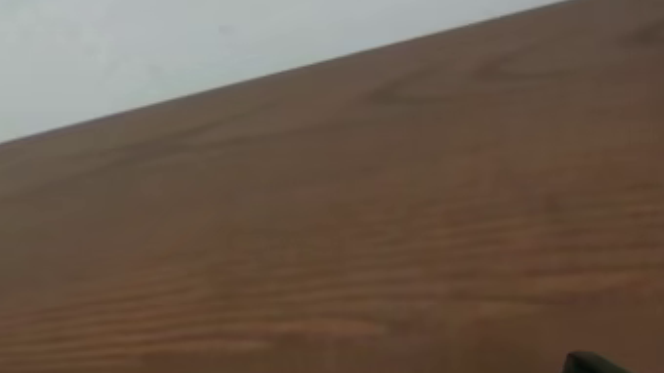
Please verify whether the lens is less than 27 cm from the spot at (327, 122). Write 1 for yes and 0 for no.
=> 0
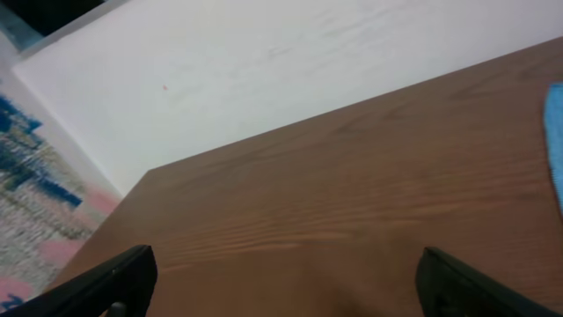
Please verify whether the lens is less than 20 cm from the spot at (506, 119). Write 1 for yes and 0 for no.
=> 0
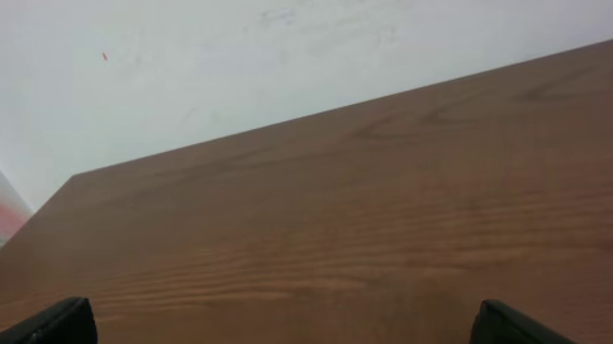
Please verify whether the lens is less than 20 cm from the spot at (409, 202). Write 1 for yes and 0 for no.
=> 0
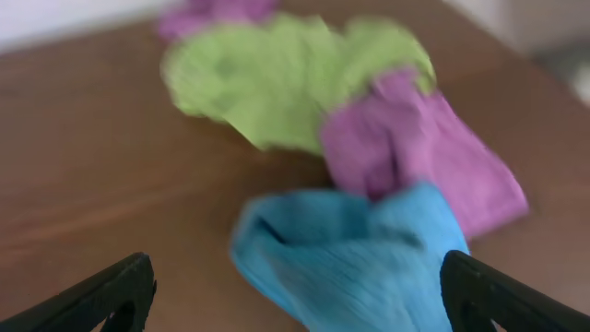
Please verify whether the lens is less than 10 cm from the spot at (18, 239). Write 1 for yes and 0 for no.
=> 0
